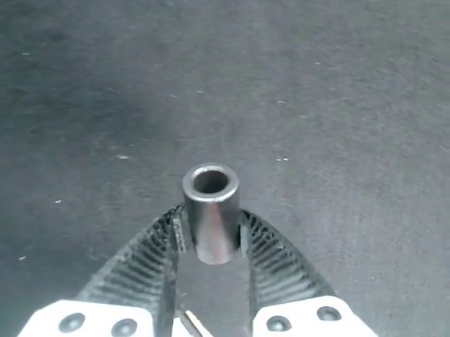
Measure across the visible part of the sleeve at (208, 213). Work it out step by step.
Physical size ~ 1.8 cm
Edge pixels: (187, 215), (239, 212)
Size in the image = sqrt((239 - 187)**2 + (215 - 212)**2) = 52 px
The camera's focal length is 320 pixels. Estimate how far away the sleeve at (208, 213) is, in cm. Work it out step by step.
Depth = focal length * physical size / size in the image = 320 * 1.8 / 52 = 11.1 cm
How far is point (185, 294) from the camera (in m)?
0.199
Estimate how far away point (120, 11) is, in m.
0.169
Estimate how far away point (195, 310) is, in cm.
20.2
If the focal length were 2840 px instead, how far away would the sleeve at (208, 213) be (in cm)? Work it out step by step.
Depth = focal length * physical size / size in the image = 2840 * 1.8 / 52 = 98.3 cm
